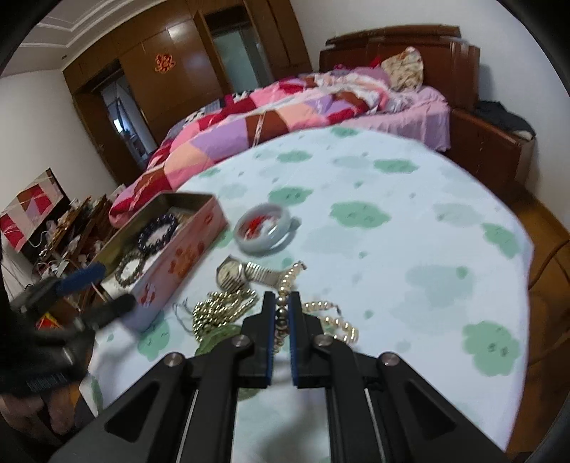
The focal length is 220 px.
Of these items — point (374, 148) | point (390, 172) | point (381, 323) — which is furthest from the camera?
point (374, 148)

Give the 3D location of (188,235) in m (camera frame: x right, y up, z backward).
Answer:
(-0.108, 0.009, -0.247)

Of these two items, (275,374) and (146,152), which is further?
(146,152)

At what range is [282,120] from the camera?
0.86 m

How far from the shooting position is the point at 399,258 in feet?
0.59

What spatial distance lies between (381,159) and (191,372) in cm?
35.2

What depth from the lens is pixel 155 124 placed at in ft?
8.19

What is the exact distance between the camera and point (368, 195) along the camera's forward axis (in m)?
0.25

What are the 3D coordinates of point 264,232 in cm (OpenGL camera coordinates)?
(-1.7, 1.3, -26.4)

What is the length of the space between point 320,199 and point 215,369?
24.8 cm

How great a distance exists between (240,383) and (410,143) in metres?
0.42

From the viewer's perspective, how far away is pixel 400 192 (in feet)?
0.78

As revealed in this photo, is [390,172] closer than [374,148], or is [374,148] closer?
[390,172]

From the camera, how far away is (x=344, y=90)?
979 millimetres

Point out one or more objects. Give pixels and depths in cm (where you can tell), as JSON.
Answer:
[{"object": "grey bangle", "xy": [263, 232]}, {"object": "pearl strand", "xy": [285, 285]}, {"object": "green bangle", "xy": [217, 338]}, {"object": "watch", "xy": [232, 274], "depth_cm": 21.7}, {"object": "table", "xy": [409, 221], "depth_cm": 20.5}]

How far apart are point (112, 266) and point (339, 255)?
34.0cm

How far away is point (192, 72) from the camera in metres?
2.20

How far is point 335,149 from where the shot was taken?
358mm
